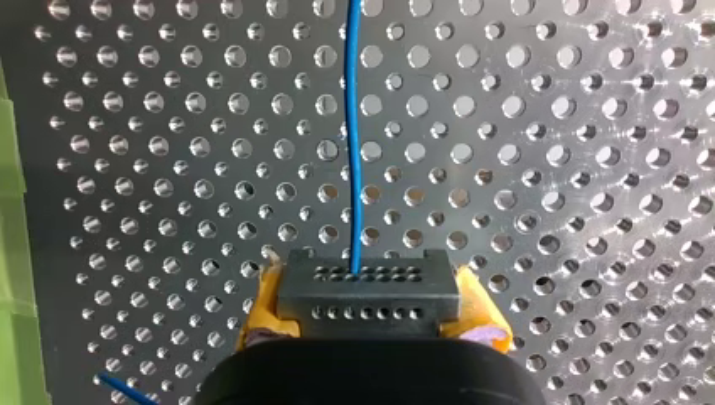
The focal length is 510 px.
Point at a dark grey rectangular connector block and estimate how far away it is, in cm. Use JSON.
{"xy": [395, 299], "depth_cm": 11.3}
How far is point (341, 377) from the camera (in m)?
0.078
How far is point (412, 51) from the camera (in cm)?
21.3
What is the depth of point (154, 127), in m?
0.237
